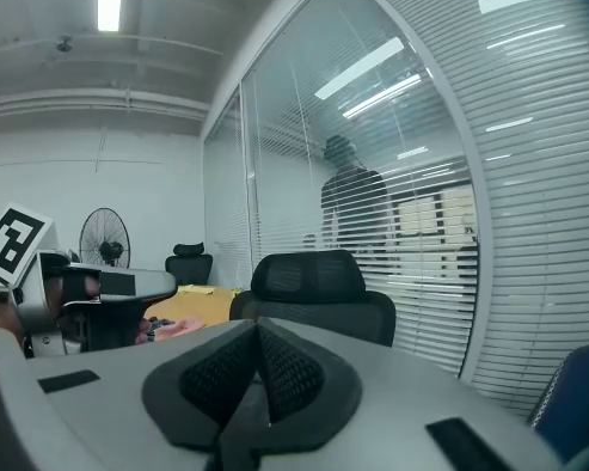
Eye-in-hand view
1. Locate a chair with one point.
(316, 280)
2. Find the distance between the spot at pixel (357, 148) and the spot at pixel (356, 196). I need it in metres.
0.17 metres
